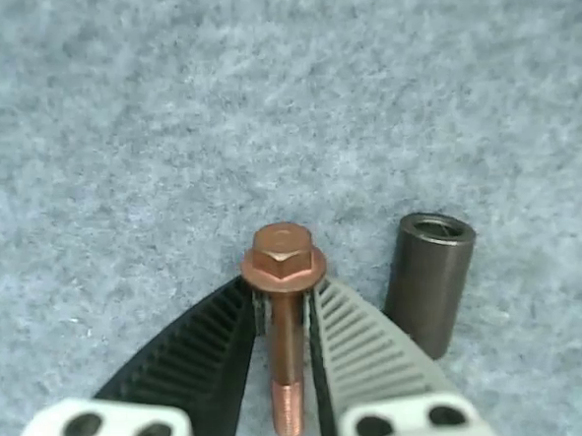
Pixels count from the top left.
**Which is closer to where the photo was taken from, the point at (x=422, y=408) or the point at (x=369, y=262)? Answer in JSON.**
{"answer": "point at (x=422, y=408)"}

**Looking at this photo, what's the depth of the point at (x=126, y=53) (inches)? Answer in JSON.**
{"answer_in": 4.2}

**Distance between the point at (x=369, y=262) and the bolt near (x=284, y=319) please
Answer in inches. Answer in JSON.**
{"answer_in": 1.1}

**Estimate how far from the lens the bolt near (x=284, y=319) is. Answer in inches. Answer in JSON.**
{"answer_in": 4.5}

**Where along the depth axis is the point at (x=445, y=414), counting from the camera (inches)? Answer in JSON.**
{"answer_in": 3.0}

**Could you estimate how far the point at (x=479, y=32) is from the camera (inches)? Answer in JSON.**
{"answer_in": 3.9}

